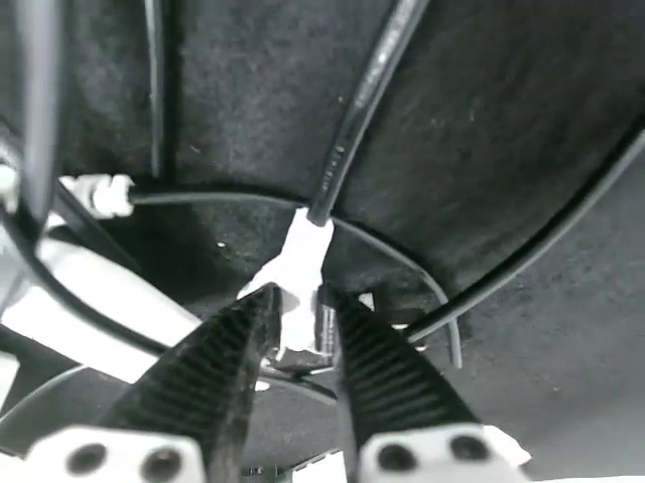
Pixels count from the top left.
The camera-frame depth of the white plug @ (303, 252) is 11.9cm.
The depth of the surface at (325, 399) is 18.2cm.
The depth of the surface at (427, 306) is 14.4cm.
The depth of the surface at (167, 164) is 9.9cm.
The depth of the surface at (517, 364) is 17.5cm.
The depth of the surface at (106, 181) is 9.9cm.
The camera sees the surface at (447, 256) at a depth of 12.6cm.
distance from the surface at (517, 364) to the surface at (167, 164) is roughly 14.7cm
